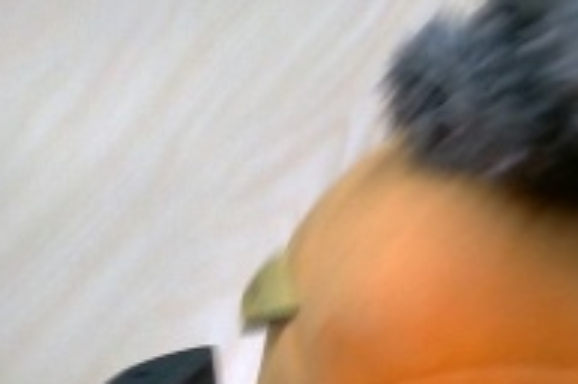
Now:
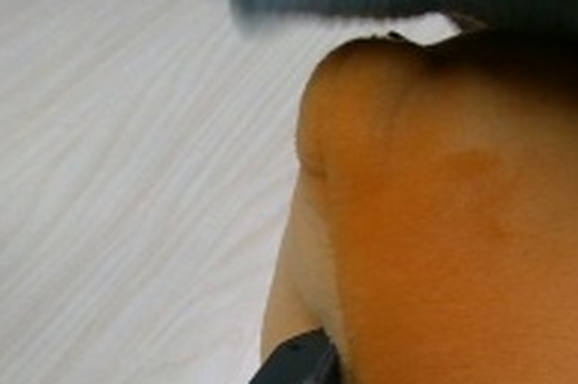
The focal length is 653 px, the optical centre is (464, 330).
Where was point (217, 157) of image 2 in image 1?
[221, 100]
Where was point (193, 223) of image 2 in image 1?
[197, 165]
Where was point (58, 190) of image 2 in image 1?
[50, 124]
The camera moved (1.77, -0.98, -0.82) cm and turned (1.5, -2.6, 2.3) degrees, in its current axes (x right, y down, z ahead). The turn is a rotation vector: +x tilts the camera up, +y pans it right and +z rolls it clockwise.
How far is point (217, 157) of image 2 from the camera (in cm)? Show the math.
In image 1: (221, 100)
Lens distortion: small
Corrected for the turn = (221, 100) rotated by (-1.5, 2.6, -2.3) degrees = (248, 132)
Parallax in x = 248 - 217 = 31 px
Pixels from centre = 248 - 464 = -216 px
Depth = (focal length * move right - pixels from centre * move ahead) / parallax = (653 * 1.77 - (-216) * (-0.82)) / 31 = (1155.81 - 177.12) / 31 = 978.69 / 31 = 31.6 cm
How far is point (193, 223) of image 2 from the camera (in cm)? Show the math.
In image 1: (197, 165)
Lens distortion: small
Corrected for the turn = (197, 165) rotated by (-1.5, 2.6, -2.3) degrees = (227, 196)
Parallax in x = 227 - 193 = 34 px
Pixels from centre = 227 - 464 = -237 px
Depth = (focal length * move right - pixels from centre * move ahead) / parallax = (653 * 1.77 - (-237) * (-0.82)) / 34 = (1155.81 - 194.34) / 34 = 961.47 / 34 = 28.3 cm
